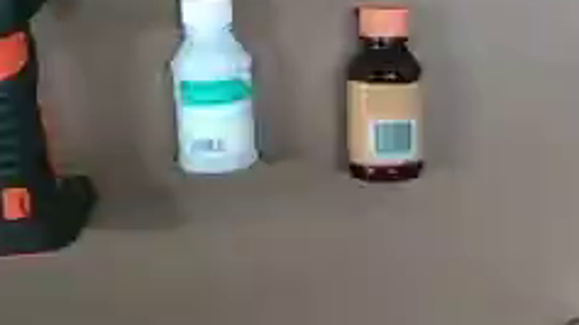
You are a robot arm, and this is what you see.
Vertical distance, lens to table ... 0.559 meters
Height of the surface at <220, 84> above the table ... 0.040 meters
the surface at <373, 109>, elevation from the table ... 0.040 meters
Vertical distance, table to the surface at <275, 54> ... 0.000 meters
